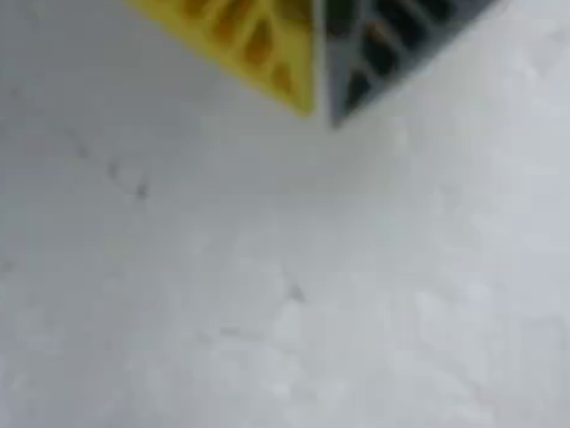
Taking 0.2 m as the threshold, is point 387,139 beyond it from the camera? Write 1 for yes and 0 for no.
0

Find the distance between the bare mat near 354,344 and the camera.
around 0.152 m

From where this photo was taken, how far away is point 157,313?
around 0.155 m

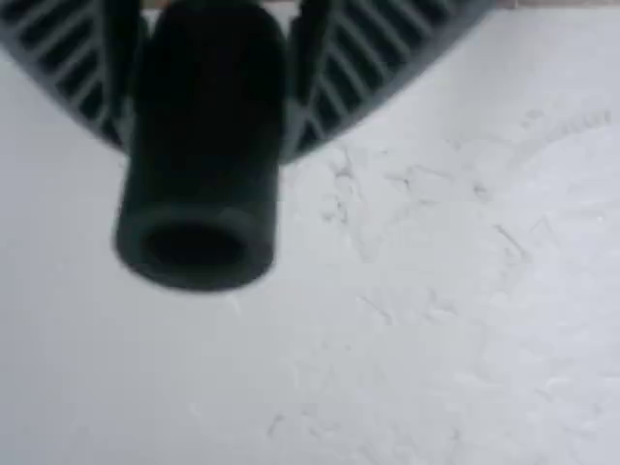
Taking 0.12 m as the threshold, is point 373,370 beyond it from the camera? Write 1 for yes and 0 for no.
1

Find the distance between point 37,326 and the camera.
around 0.272 m

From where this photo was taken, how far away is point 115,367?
around 0.268 m

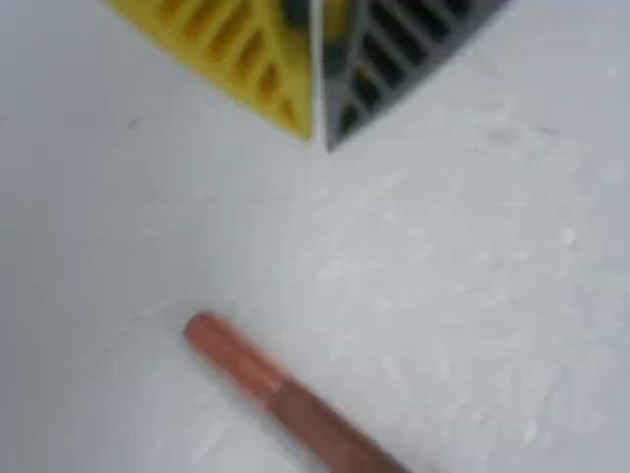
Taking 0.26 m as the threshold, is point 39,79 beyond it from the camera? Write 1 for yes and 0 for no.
0

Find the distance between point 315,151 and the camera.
around 0.199 m

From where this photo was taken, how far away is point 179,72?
around 0.179 m

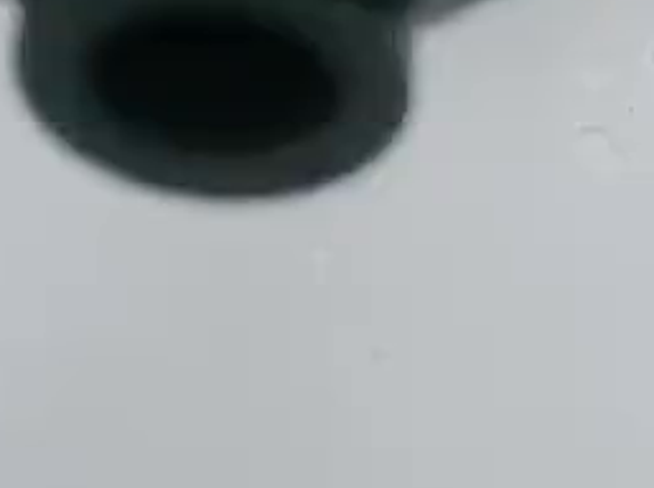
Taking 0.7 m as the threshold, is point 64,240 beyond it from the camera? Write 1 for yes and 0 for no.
0

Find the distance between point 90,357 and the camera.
around 0.289 m

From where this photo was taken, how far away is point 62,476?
around 0.288 m

